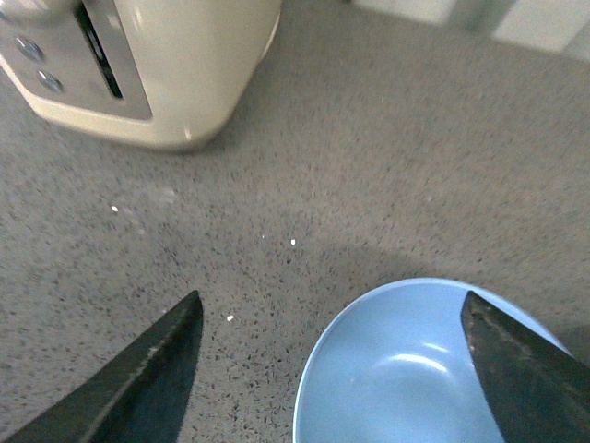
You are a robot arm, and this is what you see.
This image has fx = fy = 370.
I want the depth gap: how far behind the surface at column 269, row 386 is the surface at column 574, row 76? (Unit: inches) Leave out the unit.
6.6
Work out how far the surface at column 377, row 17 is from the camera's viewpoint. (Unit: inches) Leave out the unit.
15.4
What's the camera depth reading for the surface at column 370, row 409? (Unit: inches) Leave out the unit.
7.5
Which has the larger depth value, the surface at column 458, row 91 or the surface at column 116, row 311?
surface at column 458, row 91
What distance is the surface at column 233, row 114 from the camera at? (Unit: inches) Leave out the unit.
11.8
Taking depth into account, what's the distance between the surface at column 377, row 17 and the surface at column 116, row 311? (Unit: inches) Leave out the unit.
14.9
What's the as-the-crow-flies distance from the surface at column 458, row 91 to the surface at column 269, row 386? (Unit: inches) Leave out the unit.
12.0
